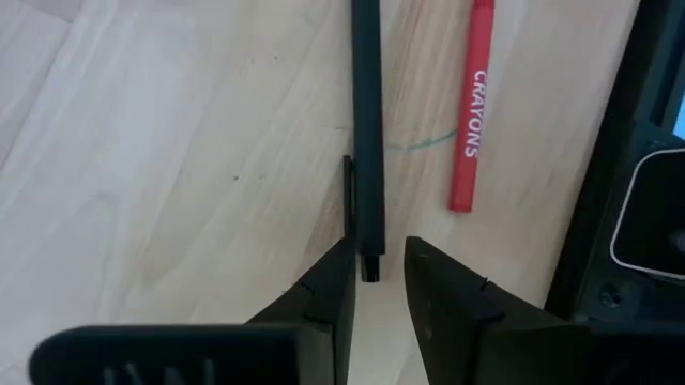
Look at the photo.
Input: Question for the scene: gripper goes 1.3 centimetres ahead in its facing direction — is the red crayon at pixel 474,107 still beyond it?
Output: Yes.
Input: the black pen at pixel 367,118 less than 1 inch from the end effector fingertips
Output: No.
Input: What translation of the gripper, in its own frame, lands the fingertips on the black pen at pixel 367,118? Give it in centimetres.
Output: The hand-frame displacement from the fingertips to the black pen at pixel 367,118 is 0.3 centimetres left, 4.0 centimetres up and 2.1 centimetres forward.
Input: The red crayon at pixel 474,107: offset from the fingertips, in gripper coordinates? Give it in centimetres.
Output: Move 3.5 centimetres right, 4.3 centimetres up and 2.9 centimetres forward.
